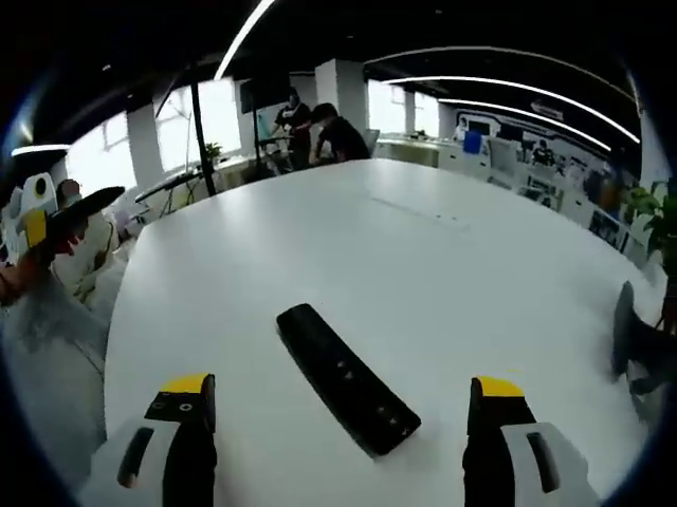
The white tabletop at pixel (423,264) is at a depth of 10.8 inches.
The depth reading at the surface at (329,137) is 77.8 inches.
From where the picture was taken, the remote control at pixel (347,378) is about 5.6 inches away.
